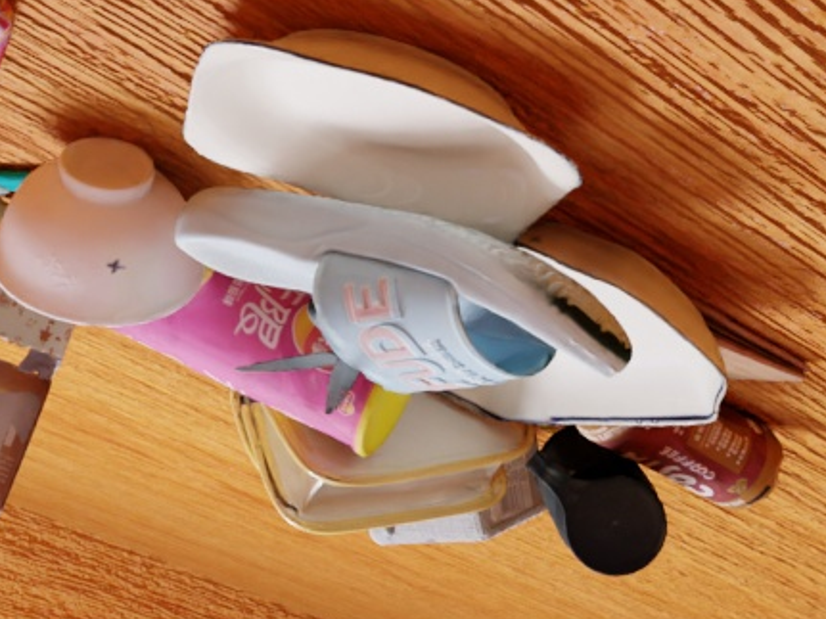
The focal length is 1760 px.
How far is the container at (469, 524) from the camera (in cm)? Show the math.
Edge pixels: (371, 539), (533, 431)
Real span parallel to the image plane ≈ 14.1 cm
Span in the image = √((533 − 371)² + (539 − 431)²) = 195 px
Distance = focal length × real span ÷ span in the image = 1760 × 14.1 ÷ 195 = 127.3 cm
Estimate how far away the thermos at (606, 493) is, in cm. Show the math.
Edge pixels: (564, 428), (639, 570)
Real span parallel to the image plane ≈ 10.3 cm
Span in the image = √((639 − 564)² + (570 − 428)²) = 161 px
Distance = focal length × real span ÷ span in the image = 1760 × 10.3 ÷ 161 = 112.6 cm
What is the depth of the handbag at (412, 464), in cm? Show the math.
Edge pixels: (244, 445), (536, 445)
Real span parallel to the image plane ≈ 17.8 cm
Span in the image = 536 − 244 = 292 px
Distance = focal length × real span ÷ span in the image = 1760 × 17.8 ÷ 292 = 107.3 cm
